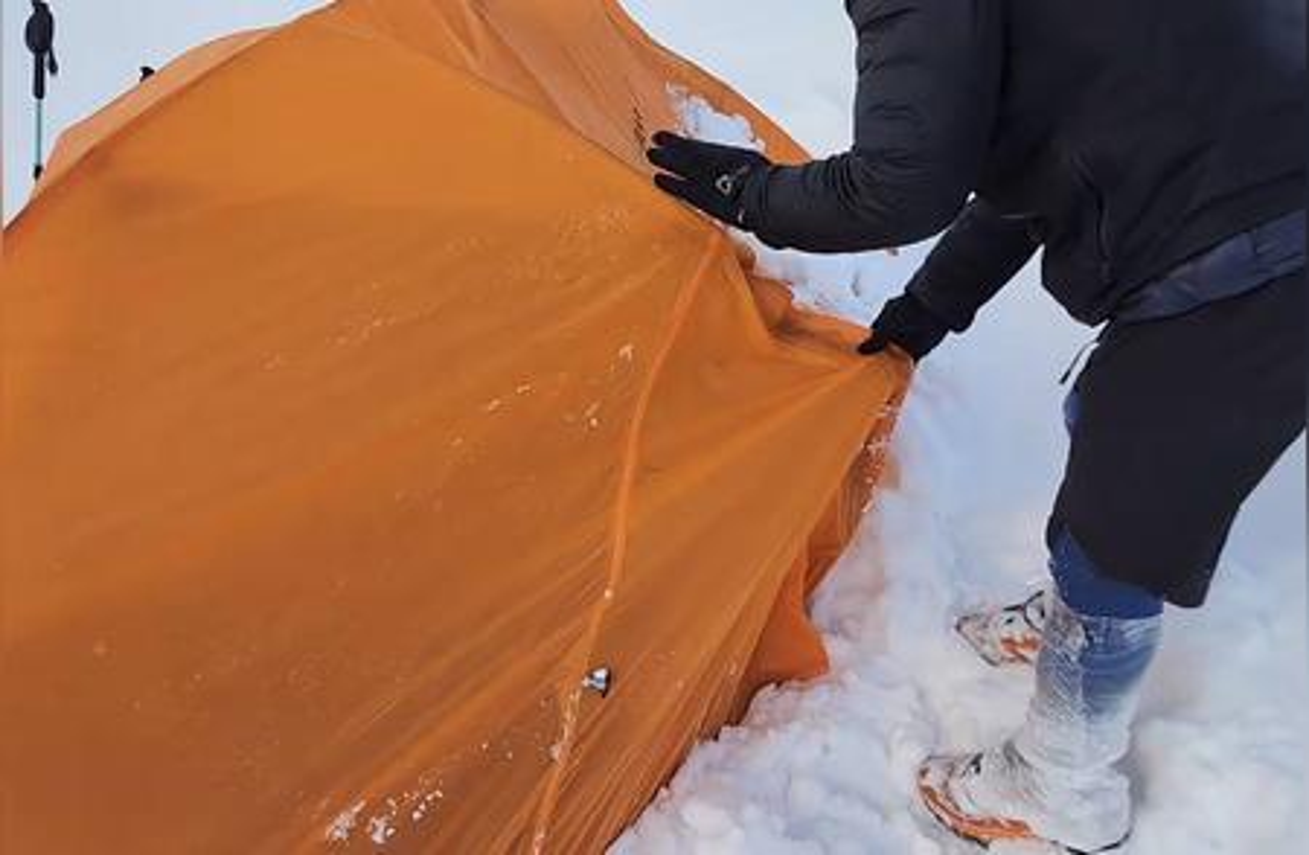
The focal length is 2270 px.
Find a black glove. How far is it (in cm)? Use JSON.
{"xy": [708, 175], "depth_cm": 373.7}
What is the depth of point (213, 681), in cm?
359.1
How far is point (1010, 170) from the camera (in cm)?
355.4
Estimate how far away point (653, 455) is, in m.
3.765
